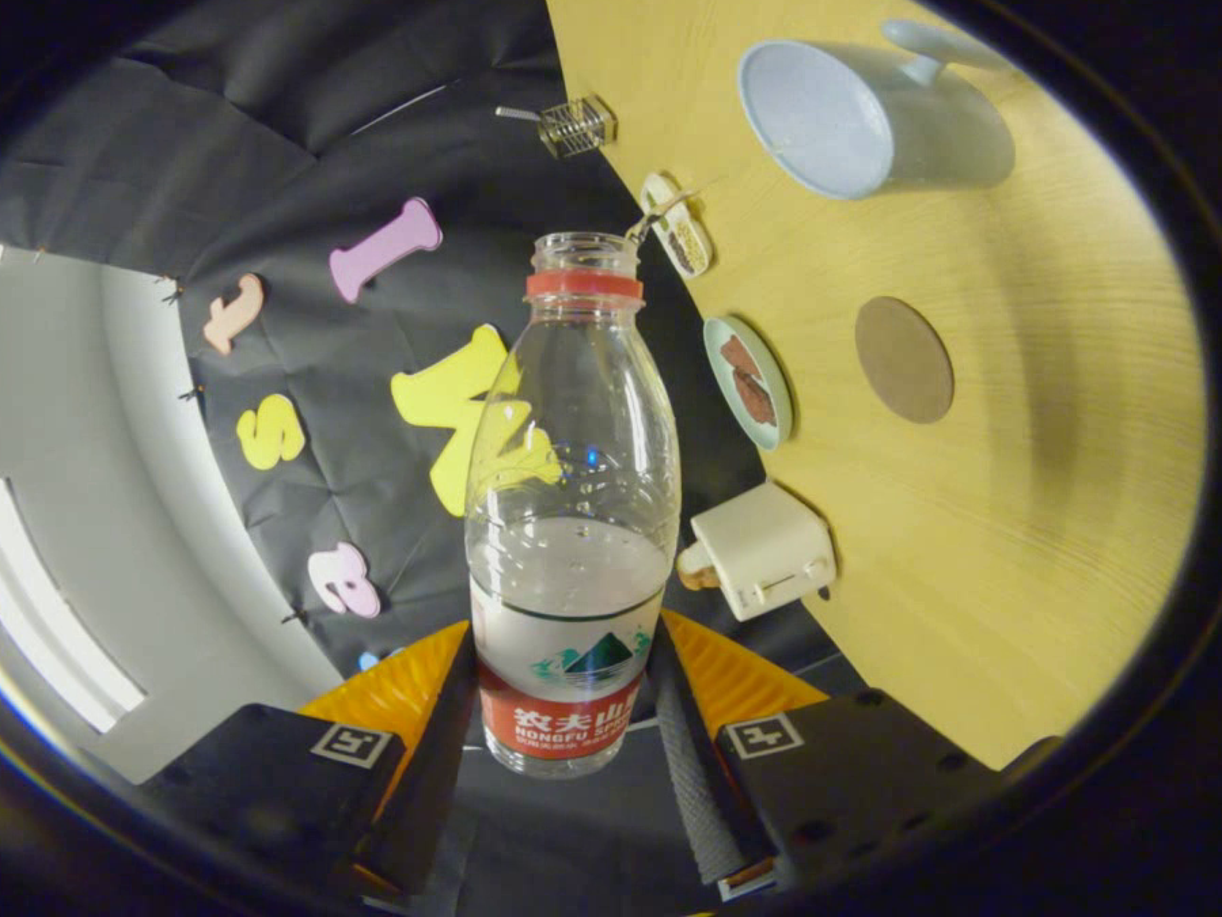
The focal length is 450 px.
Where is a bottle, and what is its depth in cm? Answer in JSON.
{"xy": [572, 480], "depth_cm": 9.5}
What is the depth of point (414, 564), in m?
0.978
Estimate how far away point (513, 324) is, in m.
0.797
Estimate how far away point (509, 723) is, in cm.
11.2
